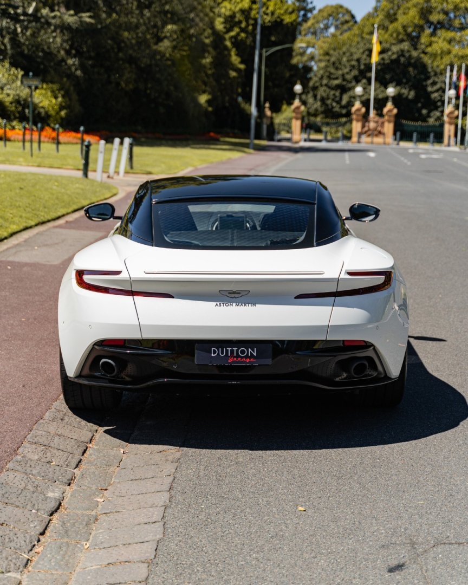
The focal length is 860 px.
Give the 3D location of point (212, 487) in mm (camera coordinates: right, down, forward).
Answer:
(-103, 934, 4125)

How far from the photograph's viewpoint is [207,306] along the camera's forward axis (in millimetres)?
4480

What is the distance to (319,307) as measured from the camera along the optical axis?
4523 mm

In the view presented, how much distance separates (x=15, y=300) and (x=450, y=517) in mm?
5364

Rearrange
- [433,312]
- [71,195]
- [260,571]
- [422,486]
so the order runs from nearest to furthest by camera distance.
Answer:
[260,571] → [422,486] → [433,312] → [71,195]

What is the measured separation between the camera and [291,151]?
5216 centimetres

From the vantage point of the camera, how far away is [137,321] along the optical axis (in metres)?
4.52

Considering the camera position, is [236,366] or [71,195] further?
[71,195]

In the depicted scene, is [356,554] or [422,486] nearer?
[356,554]

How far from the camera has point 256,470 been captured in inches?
171

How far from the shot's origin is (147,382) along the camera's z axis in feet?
15.4

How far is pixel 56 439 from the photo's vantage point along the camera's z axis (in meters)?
4.74

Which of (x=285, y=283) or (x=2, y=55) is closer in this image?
(x=285, y=283)

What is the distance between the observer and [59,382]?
5762 mm

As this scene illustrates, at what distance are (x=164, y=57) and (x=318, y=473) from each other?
49.8 m

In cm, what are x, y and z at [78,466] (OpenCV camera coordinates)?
(-80, 90, 443)

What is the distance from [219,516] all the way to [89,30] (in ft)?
140

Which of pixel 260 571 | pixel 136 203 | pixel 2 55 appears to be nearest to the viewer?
pixel 260 571

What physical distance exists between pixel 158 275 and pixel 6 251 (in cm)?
695

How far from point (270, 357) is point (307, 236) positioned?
32.4 inches

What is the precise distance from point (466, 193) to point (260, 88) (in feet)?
192

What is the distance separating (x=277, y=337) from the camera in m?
4.52

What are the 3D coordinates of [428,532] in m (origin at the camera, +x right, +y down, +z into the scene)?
(0.82, 1.01, 3.61)
